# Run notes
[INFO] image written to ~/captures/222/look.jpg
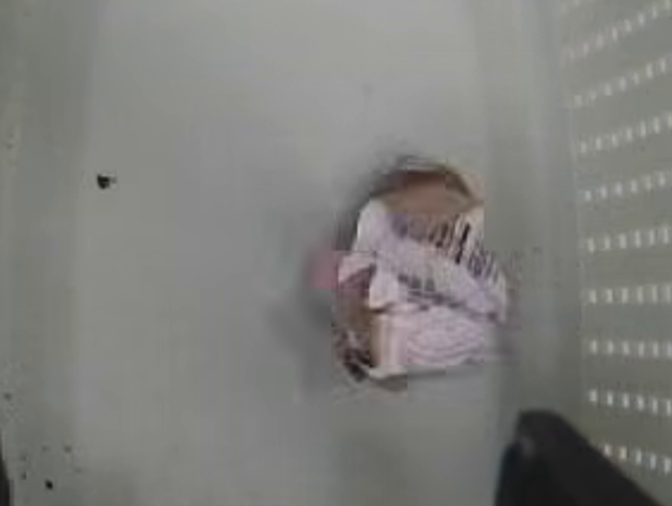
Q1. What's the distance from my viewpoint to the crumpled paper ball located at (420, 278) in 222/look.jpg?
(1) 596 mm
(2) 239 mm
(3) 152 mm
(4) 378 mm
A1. (2)

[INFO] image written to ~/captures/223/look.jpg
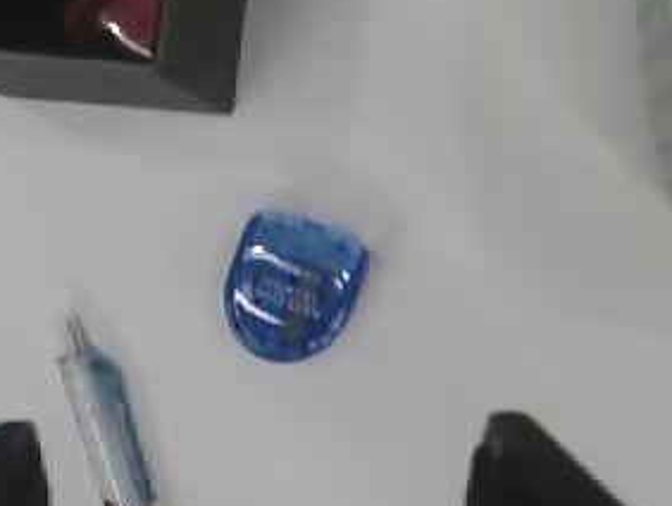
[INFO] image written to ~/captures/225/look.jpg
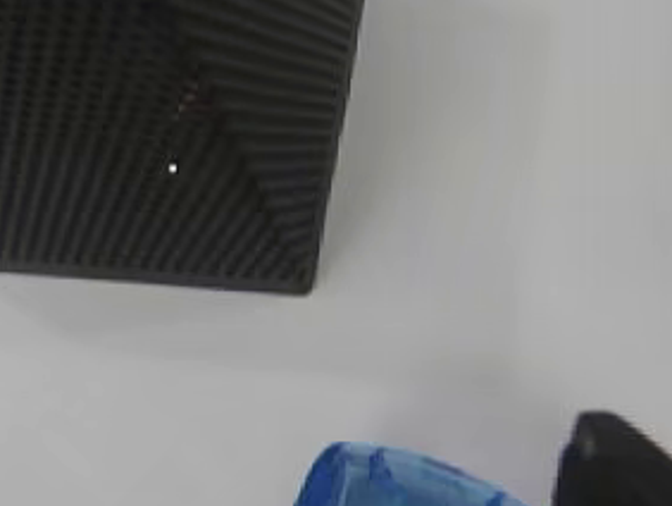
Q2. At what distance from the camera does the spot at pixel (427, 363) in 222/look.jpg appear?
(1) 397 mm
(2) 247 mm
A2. (2)

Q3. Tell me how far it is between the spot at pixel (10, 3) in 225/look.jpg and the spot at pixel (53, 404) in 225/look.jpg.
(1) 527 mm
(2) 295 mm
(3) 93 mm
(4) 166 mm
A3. (3)

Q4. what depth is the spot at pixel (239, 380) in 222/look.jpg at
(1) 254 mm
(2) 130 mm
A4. (1)

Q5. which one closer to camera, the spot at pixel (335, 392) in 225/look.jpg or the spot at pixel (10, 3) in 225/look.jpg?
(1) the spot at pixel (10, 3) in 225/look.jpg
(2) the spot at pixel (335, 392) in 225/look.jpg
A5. (1)

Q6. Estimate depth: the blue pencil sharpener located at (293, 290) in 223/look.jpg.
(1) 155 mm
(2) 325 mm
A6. (2)

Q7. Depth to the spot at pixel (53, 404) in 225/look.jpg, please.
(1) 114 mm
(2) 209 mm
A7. (2)

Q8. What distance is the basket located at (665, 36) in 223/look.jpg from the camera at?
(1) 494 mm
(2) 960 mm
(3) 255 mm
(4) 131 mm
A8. (3)

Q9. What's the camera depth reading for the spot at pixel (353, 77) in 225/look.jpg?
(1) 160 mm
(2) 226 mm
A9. (2)

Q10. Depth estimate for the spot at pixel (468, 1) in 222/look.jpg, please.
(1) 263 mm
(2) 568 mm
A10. (1)

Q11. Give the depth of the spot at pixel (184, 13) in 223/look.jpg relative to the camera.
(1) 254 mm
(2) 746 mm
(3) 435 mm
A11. (1)

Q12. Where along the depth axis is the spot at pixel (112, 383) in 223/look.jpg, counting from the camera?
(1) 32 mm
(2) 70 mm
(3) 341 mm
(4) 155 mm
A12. (3)

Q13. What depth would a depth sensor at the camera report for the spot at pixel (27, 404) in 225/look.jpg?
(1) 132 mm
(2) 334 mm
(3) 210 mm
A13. (3)

